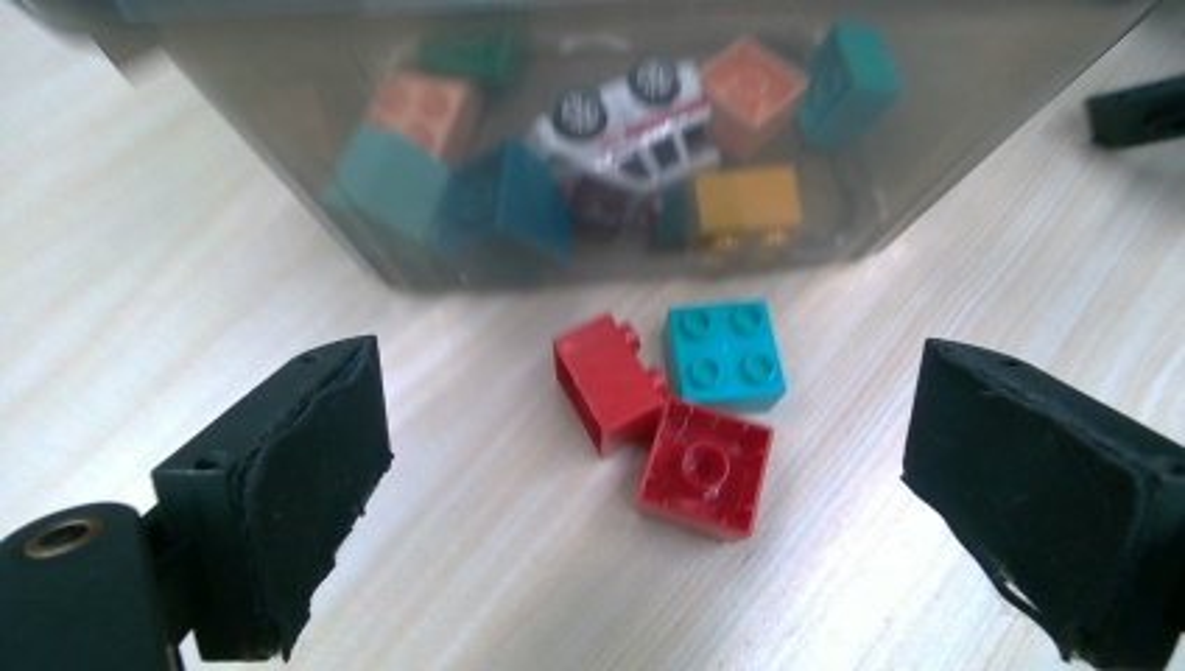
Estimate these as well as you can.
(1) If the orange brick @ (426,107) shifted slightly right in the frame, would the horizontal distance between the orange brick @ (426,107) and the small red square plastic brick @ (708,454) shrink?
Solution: yes
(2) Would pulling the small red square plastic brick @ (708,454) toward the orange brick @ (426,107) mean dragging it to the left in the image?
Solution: yes
